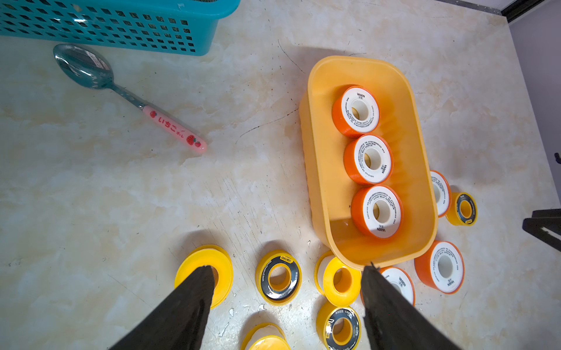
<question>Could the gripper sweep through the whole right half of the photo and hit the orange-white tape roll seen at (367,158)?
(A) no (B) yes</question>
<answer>(B)</answer>
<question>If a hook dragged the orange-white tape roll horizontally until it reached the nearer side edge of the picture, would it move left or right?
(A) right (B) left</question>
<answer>(A)</answer>
